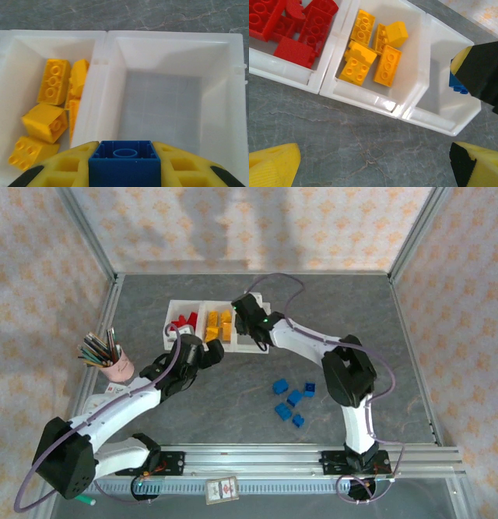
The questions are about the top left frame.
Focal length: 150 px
- Can the hand, opened 10 centimetres, get around the yellow-orange plastic bricks @ <50, 106>?
= Yep.
